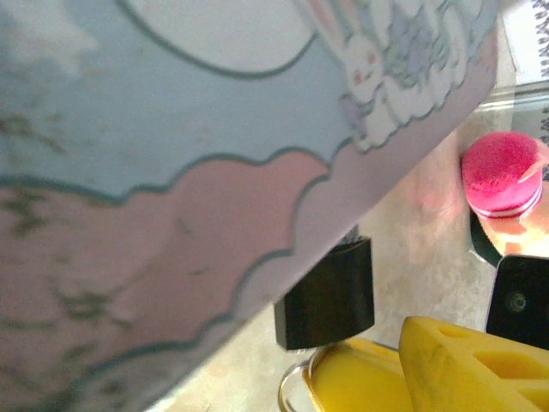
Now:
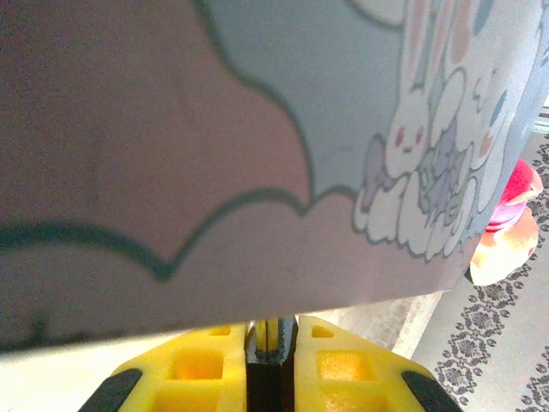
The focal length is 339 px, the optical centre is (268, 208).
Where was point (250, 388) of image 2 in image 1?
on the gripper
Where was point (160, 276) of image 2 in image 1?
moved
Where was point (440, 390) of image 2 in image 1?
on the gripper
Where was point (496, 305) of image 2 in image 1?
out of view
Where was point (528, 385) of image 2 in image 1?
out of view
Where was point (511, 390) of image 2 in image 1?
out of view
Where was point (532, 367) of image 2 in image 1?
out of view
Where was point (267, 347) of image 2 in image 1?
moved
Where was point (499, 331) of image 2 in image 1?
out of view
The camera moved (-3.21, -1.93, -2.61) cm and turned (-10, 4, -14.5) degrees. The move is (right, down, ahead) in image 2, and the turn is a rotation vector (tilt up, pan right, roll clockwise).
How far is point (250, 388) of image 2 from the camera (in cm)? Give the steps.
In image 1: it moves with the camera, so can't triangulate
Estimated depth ≈ 6.5 cm
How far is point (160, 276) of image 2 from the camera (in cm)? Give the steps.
In image 1: it moved, so can't triangulate
Estimated depth ≈ 4.6 cm
